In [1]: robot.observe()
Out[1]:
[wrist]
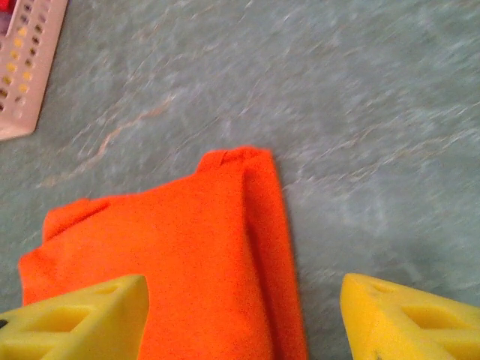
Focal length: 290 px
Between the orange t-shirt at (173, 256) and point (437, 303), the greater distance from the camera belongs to the orange t-shirt at (173, 256).
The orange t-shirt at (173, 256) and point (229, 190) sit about 2 inches from each other.
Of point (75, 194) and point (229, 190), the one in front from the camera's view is point (229, 190).
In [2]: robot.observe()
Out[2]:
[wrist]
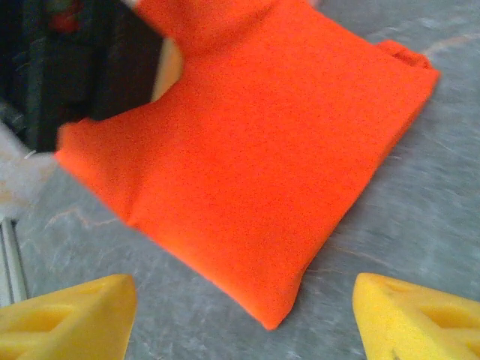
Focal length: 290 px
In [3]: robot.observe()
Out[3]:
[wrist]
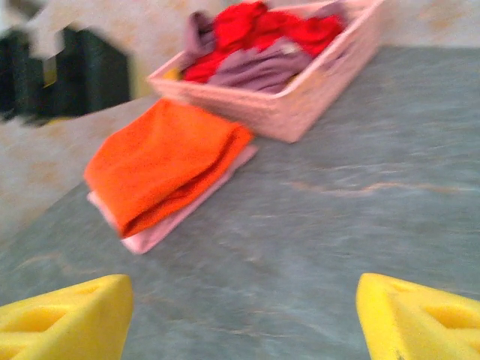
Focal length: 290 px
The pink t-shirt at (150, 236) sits 14 inches from the camera.
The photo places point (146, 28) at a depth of 23 inches.
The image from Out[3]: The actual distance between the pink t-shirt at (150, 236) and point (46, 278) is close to 7 inches.
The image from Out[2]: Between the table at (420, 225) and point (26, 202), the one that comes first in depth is the table at (420, 225).
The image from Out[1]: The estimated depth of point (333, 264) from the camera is 6 inches.
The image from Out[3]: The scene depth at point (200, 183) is 14 inches.
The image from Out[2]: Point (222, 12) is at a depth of 7 inches.
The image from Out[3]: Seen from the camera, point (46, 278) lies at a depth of 16 inches.
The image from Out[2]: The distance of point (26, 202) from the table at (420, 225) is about 25 inches.
